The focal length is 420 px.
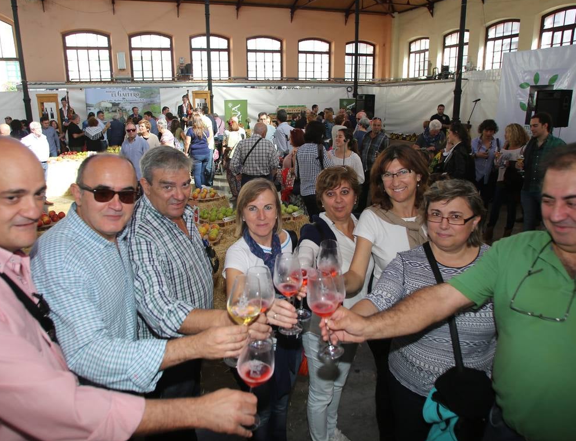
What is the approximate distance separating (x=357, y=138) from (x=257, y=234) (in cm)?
687

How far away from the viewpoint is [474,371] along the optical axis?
1.90 metres

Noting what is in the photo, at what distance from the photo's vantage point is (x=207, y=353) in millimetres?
1538

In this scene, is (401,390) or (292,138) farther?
(292,138)

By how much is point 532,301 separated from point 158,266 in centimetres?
162

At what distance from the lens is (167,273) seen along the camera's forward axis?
212cm

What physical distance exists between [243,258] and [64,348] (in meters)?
0.99

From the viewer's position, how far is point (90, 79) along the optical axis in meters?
19.2

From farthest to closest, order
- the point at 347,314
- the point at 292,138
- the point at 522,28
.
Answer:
the point at 522,28, the point at 292,138, the point at 347,314

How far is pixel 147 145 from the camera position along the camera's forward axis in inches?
335

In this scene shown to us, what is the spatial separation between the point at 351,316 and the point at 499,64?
1908 centimetres

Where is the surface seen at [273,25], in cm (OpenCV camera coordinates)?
(-71, -967, 2077)

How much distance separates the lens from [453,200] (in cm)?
204

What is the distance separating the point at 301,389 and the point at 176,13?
1973 cm

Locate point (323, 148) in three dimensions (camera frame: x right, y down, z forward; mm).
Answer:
(515, -1040, 6023)

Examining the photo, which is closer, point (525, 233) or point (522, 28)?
point (525, 233)

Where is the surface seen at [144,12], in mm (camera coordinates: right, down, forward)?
(-6402, -9317, 18833)

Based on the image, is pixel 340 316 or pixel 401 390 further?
pixel 401 390

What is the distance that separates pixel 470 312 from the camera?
195 cm

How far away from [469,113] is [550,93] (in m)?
4.86

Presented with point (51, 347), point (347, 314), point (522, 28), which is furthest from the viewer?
point (522, 28)

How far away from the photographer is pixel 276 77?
21686mm

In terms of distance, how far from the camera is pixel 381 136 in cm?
720
